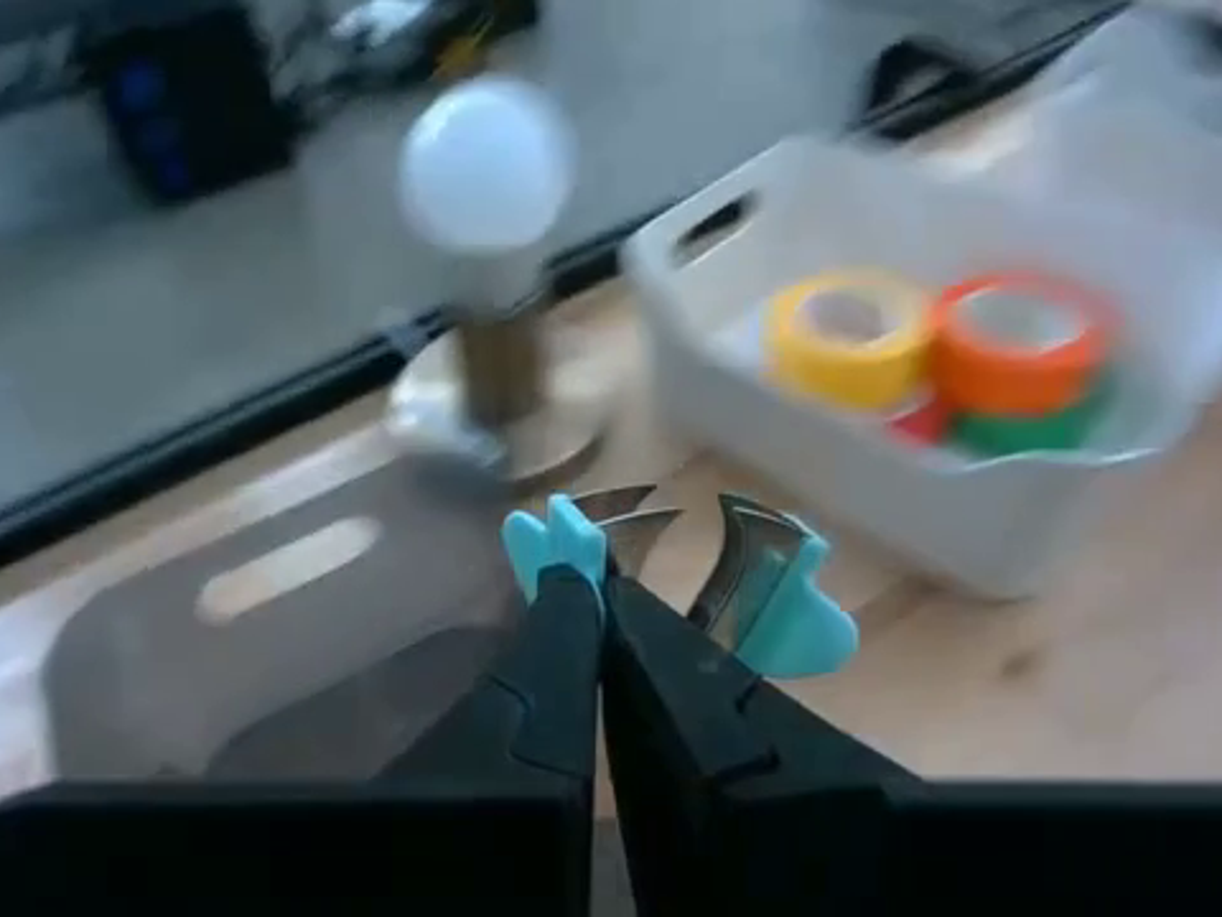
Q: From the camera, how far is the yellow roll at (851, 317)?
A: roughly 354 mm
Q: Teleop here, how wide is the orange roll at (1019, 319) so I can set the jaws?
A: roughly 65 mm
Q: What is the distance between the camera and the orange roll at (1019, 319)?
A: roughly 339 mm
